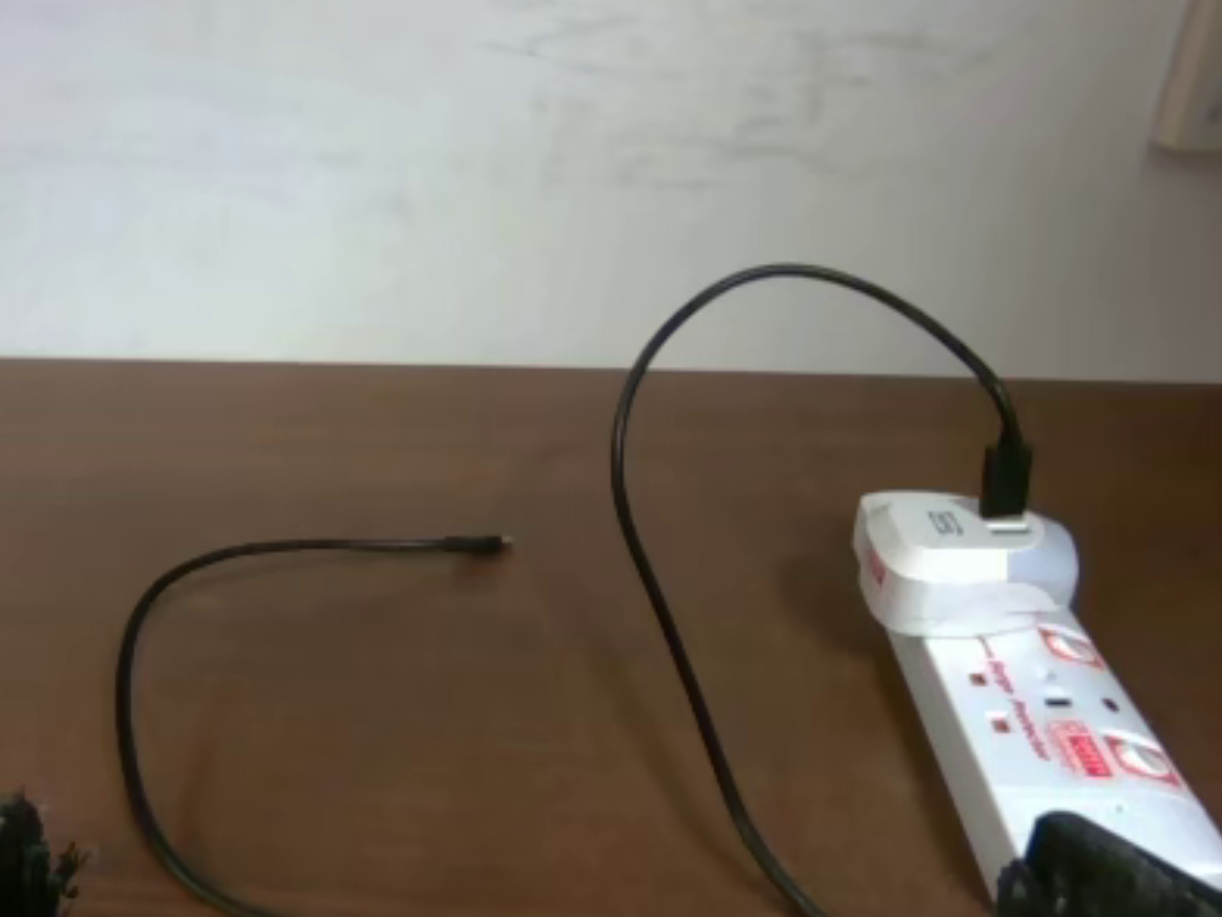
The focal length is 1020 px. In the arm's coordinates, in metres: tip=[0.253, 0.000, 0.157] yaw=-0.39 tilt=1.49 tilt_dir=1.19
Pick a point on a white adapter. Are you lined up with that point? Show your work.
White adapter: at (1042, 740)
Where the gripper would land, going straight down: below the picture
Error right in the picture ≈ 0.155 m
Error up in the picture ≈ 0.172 m
Picture right, in the arm's axes = (cos(yaw), sin(yaw)) = (cos(-0.39), sin(-0.39)) = (0.925, -0.380)
Picture up, in the arm's axes = (-sin(yaw), cos(yaw)) = (0.380, 0.925)
Move = error right × picture right + error up × picture up = 0.155 × (0.925, -0.380) + 0.172 × (0.380, 0.925) = (0.209, 0.100) m
Target = tip + move = (0.253, 0.000) + (0.209, 0.100) = (0.462, 0.100) m
Length of the move = √(0.209² + 0.100²) = 0.232 m
Lined up (within 0.02 m)? 0.232 ≥ 0.02, so no
